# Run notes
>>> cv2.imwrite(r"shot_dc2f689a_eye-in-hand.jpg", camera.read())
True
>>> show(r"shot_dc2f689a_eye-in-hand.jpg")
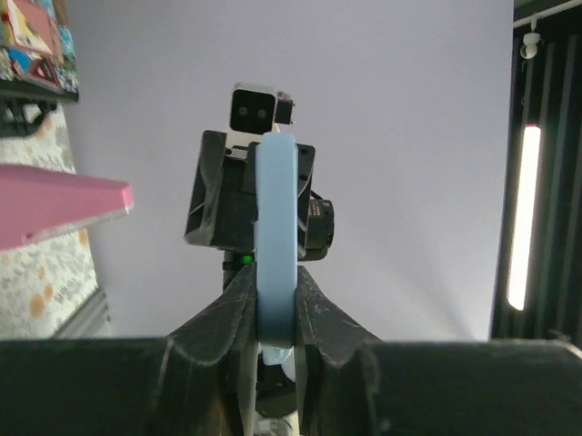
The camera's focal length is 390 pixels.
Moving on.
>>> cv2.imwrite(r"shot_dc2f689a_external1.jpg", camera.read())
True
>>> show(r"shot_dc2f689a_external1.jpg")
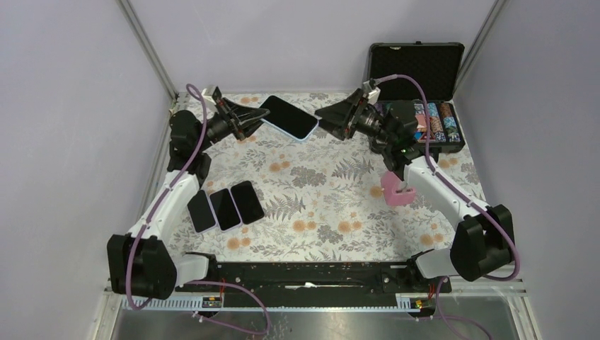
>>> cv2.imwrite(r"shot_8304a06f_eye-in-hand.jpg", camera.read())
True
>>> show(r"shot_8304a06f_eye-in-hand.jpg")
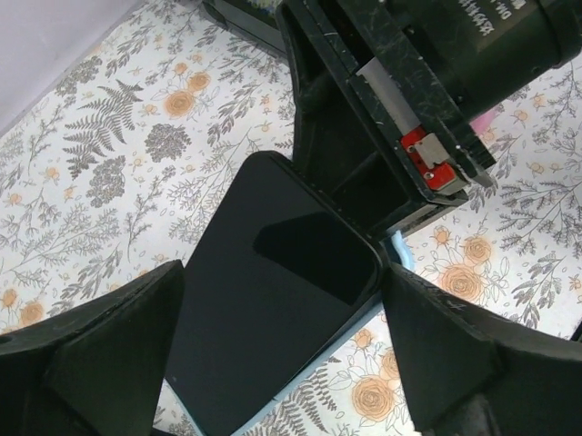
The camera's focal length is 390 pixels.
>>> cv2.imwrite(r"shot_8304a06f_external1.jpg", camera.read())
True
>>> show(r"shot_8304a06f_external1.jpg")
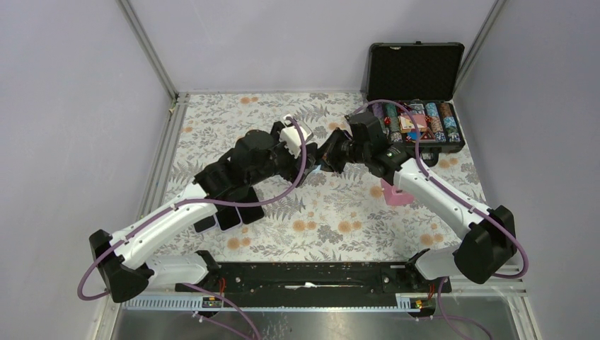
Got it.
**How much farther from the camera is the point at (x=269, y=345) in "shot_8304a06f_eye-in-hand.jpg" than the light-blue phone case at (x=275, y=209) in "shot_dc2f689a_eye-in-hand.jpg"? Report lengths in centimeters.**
3.9 cm.

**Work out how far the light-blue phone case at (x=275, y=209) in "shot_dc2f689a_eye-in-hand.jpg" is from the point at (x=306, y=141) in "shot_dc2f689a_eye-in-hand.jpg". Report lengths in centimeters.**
74.8 cm.

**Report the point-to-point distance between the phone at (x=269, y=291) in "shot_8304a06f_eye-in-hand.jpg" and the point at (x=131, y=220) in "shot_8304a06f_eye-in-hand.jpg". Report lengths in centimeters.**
36.8 cm.

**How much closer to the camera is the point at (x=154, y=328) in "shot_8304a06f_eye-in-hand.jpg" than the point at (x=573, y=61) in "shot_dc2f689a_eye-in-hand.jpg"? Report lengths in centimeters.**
203.7 cm.

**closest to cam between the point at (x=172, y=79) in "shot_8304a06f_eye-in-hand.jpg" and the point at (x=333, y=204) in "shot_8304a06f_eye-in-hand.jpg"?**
The point at (x=333, y=204) in "shot_8304a06f_eye-in-hand.jpg".

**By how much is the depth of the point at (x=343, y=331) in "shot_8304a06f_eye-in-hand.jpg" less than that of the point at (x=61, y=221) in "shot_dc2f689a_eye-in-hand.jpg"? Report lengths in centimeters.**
34.7 cm.

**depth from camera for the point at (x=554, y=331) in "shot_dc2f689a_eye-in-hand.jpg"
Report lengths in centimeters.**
240.7 cm.

